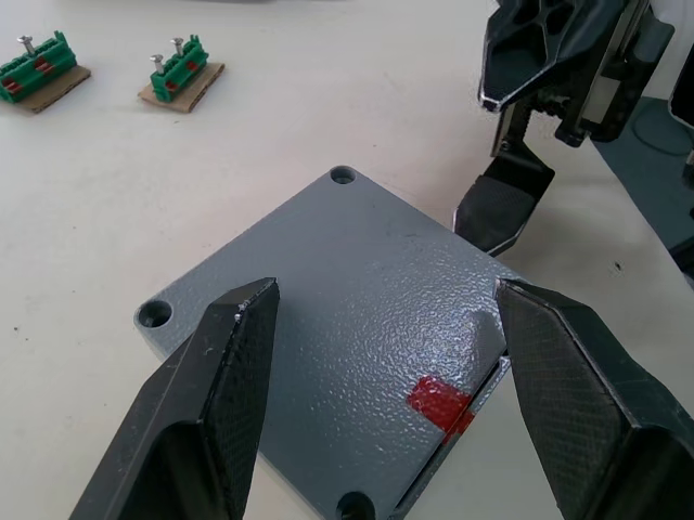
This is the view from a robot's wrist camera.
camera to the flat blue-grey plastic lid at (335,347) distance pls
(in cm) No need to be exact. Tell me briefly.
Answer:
Looks like 10cm.
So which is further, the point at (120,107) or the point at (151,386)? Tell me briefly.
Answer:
It's the point at (120,107).
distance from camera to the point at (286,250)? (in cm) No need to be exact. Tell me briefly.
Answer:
It's about 11cm away.
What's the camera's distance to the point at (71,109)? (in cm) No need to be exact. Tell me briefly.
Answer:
The point at (71,109) sits about 23cm away.
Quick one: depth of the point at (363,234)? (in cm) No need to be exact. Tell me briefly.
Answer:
Approximately 12cm.
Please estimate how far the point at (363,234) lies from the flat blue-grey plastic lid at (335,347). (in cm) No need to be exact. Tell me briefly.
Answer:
Somewhere around 4cm.
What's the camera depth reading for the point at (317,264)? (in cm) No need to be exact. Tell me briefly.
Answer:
That's 11cm.
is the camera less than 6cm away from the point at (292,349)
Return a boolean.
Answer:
False
